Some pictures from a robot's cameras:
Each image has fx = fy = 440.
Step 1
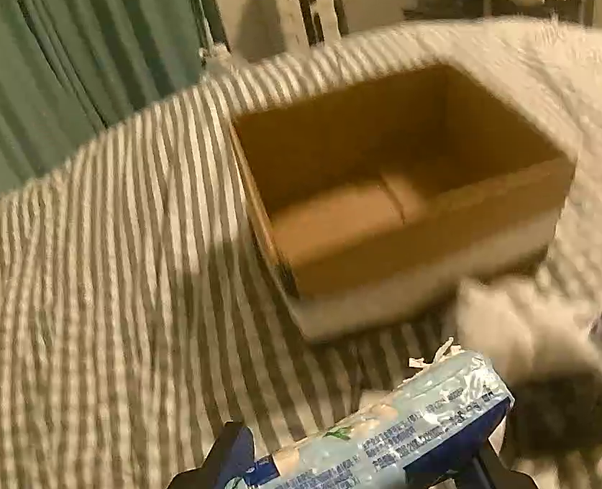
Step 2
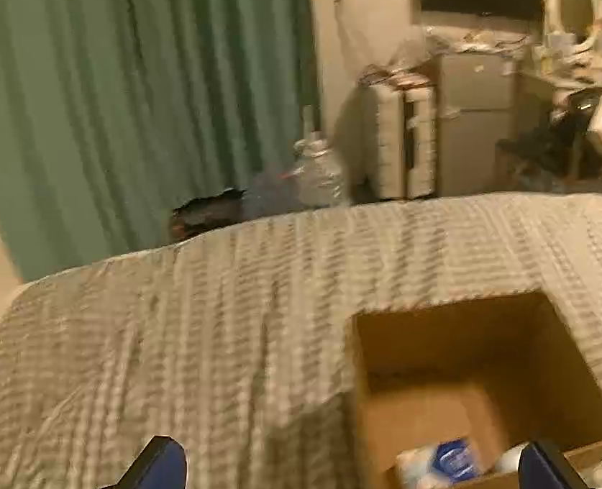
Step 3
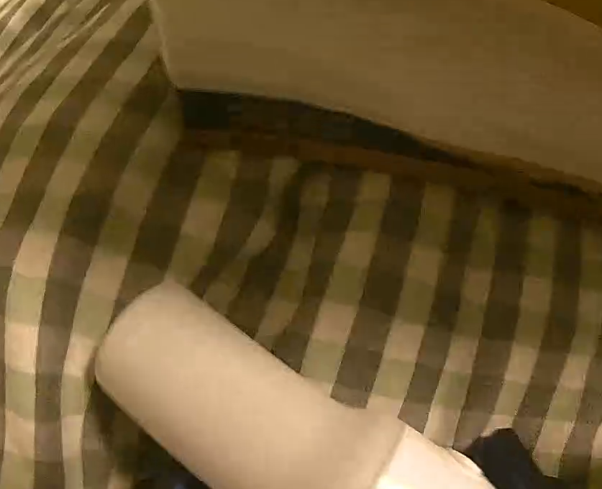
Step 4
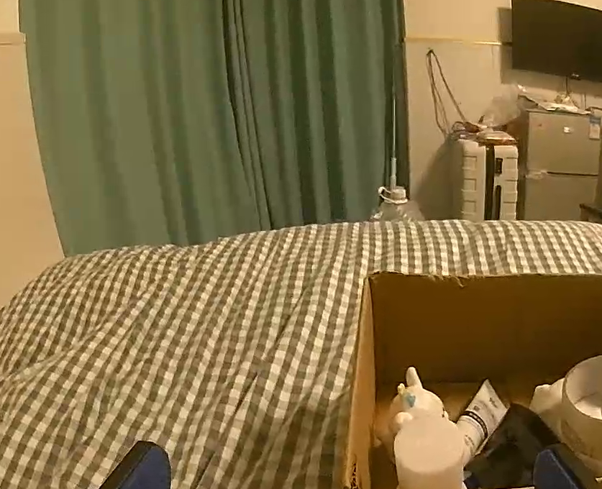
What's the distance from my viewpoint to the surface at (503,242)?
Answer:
About 56.9 cm.
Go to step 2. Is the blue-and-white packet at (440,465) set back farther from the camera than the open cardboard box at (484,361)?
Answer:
No.
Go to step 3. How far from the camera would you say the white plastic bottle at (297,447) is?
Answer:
About 7.1 cm.
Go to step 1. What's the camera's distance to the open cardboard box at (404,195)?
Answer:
About 41.0 cm.
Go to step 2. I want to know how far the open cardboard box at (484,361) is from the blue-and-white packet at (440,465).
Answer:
About 15.2 cm.
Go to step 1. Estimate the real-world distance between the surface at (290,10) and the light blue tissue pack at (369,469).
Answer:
About 206.1 cm.
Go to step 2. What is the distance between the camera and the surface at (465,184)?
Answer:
About 220.3 cm.
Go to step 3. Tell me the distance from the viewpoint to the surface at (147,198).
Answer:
About 10.6 cm.
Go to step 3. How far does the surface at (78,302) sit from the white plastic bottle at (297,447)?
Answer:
About 6.0 cm.
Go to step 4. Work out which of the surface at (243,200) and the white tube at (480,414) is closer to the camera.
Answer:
The white tube at (480,414).
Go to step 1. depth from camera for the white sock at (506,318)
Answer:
About 26.6 cm.
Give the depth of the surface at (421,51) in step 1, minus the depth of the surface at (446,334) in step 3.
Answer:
52.3 cm.
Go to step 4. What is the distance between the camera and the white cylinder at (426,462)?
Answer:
About 16.4 cm.
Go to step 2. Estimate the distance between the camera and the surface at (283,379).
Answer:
About 50.6 cm.
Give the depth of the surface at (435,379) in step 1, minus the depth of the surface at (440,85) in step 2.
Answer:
-185.6 cm.
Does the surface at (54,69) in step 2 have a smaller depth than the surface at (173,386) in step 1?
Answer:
No.
